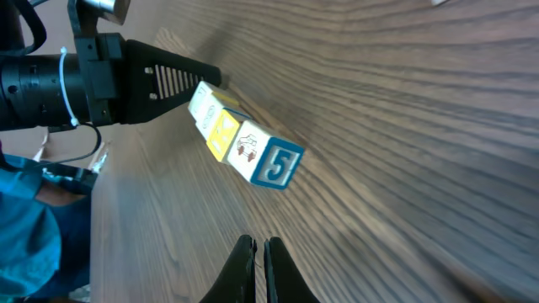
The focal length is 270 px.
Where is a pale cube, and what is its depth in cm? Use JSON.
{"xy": [264, 155], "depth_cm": 15.3}
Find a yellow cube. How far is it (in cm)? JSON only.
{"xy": [231, 118], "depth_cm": 18.4}
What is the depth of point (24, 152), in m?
0.548
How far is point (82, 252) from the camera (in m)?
0.881
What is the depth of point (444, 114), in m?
0.115
